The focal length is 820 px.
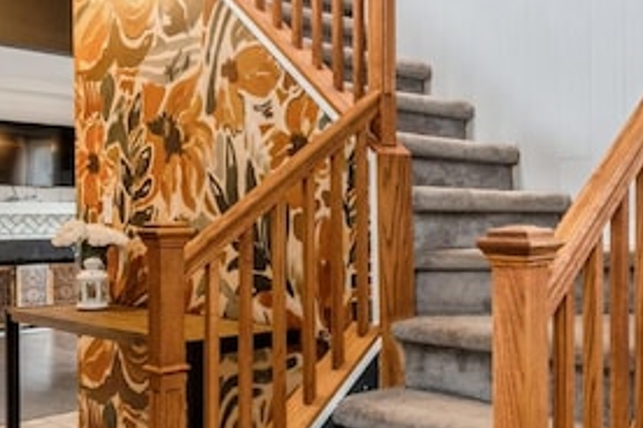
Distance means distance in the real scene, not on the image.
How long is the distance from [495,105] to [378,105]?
3.31ft

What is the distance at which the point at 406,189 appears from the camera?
107 inches

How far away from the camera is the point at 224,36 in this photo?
3425 mm

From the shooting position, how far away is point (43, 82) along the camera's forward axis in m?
9.33

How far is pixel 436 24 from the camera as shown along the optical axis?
12.8 feet

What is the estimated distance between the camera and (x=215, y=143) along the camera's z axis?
3.46 metres

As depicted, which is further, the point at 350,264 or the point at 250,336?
the point at 350,264

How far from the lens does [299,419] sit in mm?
2454

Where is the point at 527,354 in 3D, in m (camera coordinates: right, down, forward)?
(0.34, 0.23, 1.33)

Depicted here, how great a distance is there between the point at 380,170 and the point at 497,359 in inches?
55.8

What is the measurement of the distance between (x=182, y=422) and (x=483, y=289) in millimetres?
1093

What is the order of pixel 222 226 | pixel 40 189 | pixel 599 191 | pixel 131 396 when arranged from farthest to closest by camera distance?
pixel 40 189 > pixel 131 396 > pixel 222 226 > pixel 599 191

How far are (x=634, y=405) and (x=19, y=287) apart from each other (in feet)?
27.4

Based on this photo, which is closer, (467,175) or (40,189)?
(467,175)

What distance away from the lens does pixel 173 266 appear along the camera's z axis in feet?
7.26

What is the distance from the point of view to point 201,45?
11.7ft

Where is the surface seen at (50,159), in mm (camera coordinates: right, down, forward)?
(-2929, -593, 9641)

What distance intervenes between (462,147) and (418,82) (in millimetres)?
752

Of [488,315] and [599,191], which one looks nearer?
[599,191]

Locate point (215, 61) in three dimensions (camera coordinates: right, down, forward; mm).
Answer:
(-415, -619, 3474)

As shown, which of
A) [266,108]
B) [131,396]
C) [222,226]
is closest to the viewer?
[222,226]

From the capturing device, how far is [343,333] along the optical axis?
260 centimetres

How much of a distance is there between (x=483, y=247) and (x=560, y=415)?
0.36 metres
